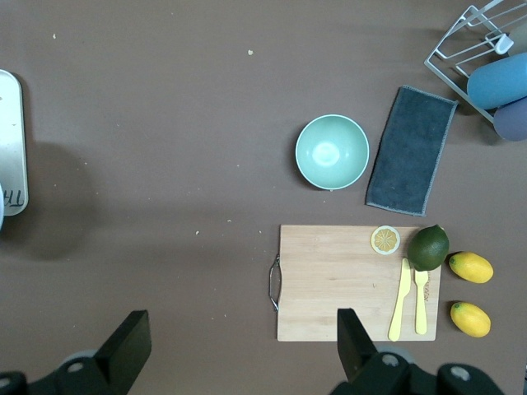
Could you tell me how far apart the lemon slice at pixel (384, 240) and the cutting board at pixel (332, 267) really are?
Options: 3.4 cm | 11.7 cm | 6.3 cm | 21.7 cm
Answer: 11.7 cm
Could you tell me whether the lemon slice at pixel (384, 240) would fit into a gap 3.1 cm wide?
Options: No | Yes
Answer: No
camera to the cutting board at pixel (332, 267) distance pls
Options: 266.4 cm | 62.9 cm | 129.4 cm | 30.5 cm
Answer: 62.9 cm
